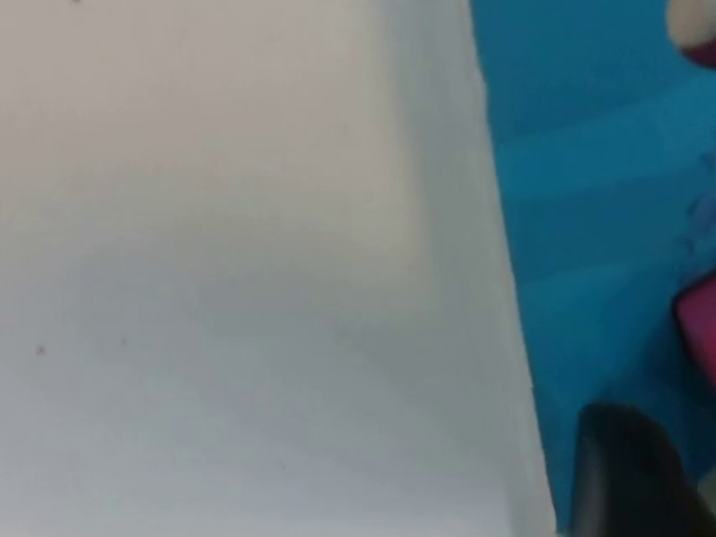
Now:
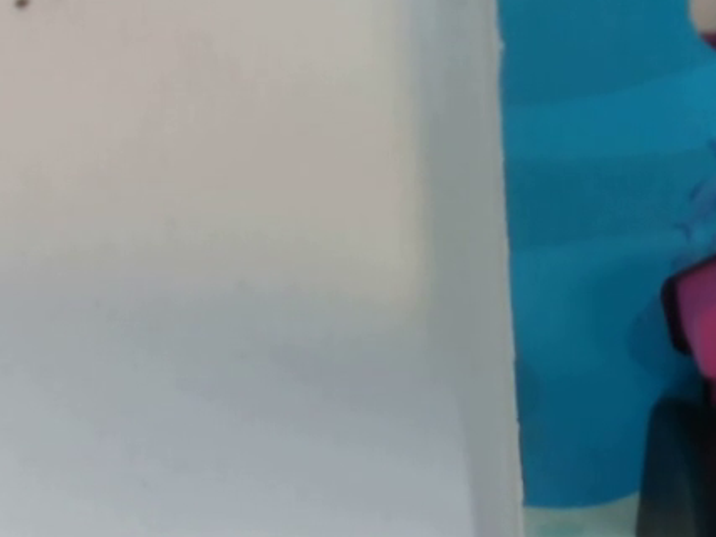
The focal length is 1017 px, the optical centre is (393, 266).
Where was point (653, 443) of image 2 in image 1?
moved
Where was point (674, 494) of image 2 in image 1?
on the gripper
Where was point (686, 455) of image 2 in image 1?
on the gripper
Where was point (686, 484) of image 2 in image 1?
on the gripper
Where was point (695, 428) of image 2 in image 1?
on the gripper
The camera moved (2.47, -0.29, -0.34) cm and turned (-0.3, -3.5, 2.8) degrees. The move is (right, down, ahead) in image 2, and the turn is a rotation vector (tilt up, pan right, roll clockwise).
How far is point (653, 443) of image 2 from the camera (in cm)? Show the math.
In image 1: it moved, so can't triangulate
Estimated depth: about 11.6 cm
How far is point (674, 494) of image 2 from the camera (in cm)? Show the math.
In image 1: it moves with the camera, so can't triangulate
Estimated depth: about 10.4 cm
